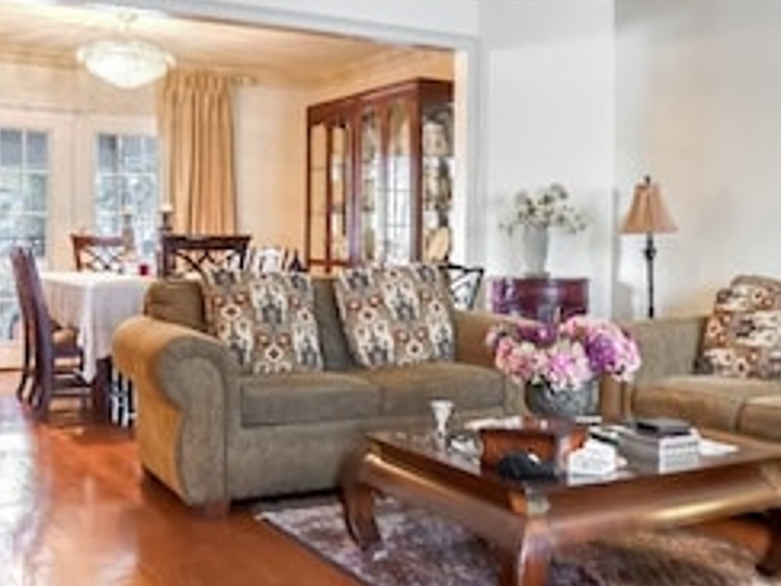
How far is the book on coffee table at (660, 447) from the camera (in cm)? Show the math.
Edge pixels: (617, 445), (704, 449)
Actual size ≈ 24.4 cm
Size in pixels = sqrt((704 - 617)^2 + (449 - 445)^2) = 87 px
Focal length ≈ 1060 px
Depth = focal length * actual size / size in pixels = 1060 * 24.4 / 87 = 297.3 cm
